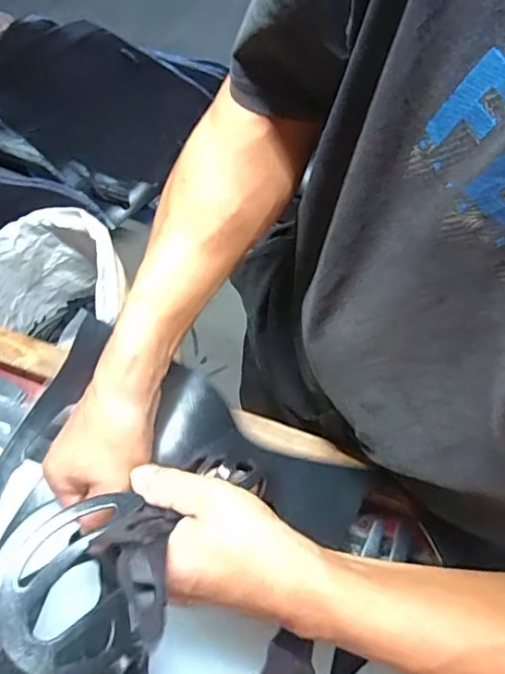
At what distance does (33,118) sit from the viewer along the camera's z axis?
5.043 feet

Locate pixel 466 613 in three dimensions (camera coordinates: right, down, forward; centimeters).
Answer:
(11.8, 14.3, 32.2)

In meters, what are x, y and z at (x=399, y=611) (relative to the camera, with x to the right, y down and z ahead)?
(0.081, 0.143, 0.323)

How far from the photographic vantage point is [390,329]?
0.320 metres

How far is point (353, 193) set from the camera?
275 mm

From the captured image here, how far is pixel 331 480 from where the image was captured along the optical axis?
1.493 ft

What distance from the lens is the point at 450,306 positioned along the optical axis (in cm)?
26.7

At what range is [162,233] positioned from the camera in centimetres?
35.4

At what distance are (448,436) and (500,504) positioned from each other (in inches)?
1.66

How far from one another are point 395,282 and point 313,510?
0.704ft

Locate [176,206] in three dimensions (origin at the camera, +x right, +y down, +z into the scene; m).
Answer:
(-0.052, -0.098, 0.345)

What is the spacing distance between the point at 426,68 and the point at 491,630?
291 millimetres

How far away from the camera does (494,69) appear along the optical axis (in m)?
0.182

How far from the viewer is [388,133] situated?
0.232m

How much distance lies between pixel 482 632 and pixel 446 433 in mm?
101

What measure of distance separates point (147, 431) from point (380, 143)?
0.251 metres

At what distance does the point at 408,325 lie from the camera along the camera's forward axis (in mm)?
303
